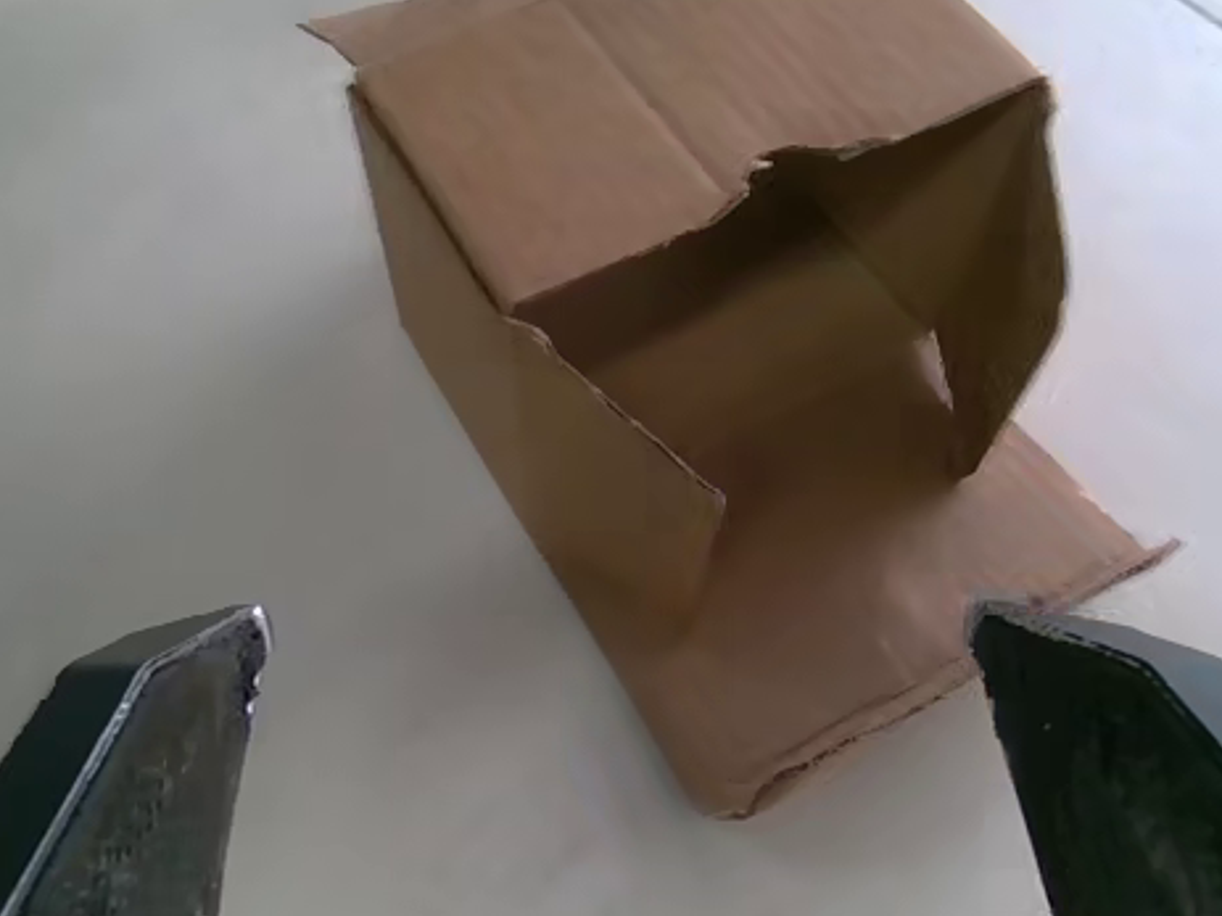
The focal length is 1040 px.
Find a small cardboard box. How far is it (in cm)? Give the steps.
Pixel: (716, 209)
Endpoints: (478, 450), (1050, 106)
Span in the image = √((1050 - 478)² + (450 - 106)²) = 667 px
Physical span ≈ 12.5 cm
Distance from the camera = focal length · physical span / span in the image = 1040 · 12.5 / 667 = 19.5 cm
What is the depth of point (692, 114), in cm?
19.1
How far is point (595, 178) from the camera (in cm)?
18.6
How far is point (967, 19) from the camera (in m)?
0.193
